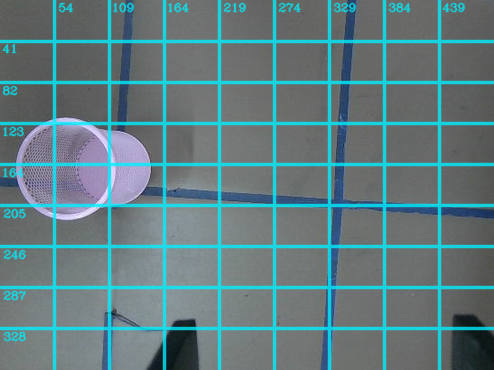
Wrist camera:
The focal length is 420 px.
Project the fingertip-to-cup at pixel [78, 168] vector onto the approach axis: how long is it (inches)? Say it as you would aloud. Twelve inches
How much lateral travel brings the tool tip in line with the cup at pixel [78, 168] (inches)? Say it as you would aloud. Ten inches to the left
